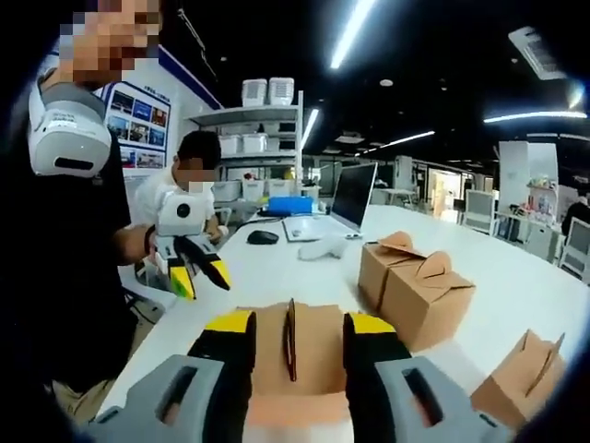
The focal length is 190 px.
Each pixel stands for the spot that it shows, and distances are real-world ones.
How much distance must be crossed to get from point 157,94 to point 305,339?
2.399 meters

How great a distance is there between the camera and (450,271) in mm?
204

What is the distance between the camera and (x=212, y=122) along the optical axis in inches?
89.84

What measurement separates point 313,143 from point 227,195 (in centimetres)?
426.6

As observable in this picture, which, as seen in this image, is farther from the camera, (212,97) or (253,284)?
(212,97)

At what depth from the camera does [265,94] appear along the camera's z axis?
204.8 cm

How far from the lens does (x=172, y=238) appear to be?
254 mm

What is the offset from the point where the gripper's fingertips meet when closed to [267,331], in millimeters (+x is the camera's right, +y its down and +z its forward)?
(-35, 25, -2)

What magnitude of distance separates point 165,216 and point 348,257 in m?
0.433

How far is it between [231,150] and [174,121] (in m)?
0.883

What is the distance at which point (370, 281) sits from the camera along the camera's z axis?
30.1 centimetres

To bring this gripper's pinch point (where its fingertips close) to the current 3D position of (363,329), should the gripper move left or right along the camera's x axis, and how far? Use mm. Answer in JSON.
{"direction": "right", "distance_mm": 19}

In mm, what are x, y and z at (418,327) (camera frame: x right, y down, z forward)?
(133, 117, 163)

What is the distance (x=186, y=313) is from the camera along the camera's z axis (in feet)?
0.819

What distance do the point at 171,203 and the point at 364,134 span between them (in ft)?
18.386

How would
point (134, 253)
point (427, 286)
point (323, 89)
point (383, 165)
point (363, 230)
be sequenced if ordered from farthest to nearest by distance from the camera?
point (383, 165) → point (323, 89) → point (363, 230) → point (134, 253) → point (427, 286)

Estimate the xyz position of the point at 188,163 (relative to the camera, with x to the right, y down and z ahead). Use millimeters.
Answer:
(-430, -228, 642)

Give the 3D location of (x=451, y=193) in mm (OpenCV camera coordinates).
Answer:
(3823, -737, 3758)

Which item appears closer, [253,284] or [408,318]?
[408,318]

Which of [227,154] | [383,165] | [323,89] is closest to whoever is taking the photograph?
[227,154]

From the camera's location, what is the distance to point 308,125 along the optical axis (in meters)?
4.520

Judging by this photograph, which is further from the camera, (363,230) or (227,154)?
(227,154)

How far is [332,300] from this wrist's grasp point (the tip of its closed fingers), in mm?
204

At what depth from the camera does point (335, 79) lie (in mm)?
2542

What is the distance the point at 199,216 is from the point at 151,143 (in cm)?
197.8

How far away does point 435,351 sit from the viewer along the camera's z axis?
163 mm

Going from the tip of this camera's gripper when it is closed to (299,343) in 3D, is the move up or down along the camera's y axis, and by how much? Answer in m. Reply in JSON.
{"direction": "down", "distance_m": 0.023}
